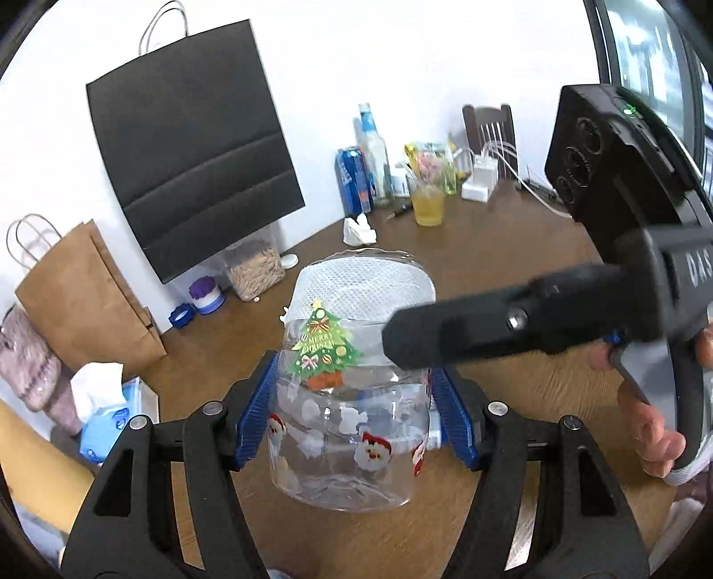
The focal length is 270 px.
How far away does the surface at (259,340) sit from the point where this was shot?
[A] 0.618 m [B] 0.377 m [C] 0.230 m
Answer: [B] 0.377 m
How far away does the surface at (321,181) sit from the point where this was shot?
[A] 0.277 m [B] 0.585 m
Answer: [B] 0.585 m
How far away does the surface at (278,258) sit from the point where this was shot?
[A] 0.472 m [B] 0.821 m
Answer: [A] 0.472 m
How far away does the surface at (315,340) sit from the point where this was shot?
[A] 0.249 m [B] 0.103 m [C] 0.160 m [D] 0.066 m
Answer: [B] 0.103 m
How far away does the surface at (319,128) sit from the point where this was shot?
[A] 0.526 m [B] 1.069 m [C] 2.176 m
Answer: [A] 0.526 m
